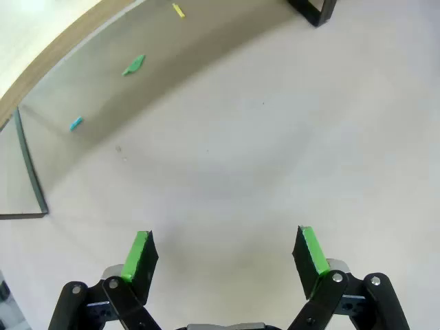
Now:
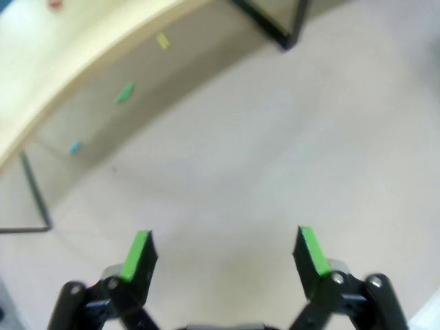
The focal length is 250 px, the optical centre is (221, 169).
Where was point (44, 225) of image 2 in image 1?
[41, 210]
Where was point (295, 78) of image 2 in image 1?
[327, 56]
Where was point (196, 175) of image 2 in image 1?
[212, 160]
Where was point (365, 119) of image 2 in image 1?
[400, 108]
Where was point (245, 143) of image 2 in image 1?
[270, 125]
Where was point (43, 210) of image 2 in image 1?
[41, 193]
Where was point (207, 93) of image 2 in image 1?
[228, 67]
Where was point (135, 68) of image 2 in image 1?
[147, 38]
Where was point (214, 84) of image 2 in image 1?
[236, 58]
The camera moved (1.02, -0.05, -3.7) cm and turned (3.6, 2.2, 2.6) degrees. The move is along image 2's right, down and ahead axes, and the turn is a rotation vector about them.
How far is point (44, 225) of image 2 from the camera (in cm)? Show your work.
In image 1: (41, 210)
Lens distortion: too large to triangulate
Depth ≈ 29.2 cm
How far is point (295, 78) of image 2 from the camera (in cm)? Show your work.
In image 1: (327, 56)
Lens distortion: too large to triangulate
Depth ≈ 28.9 cm
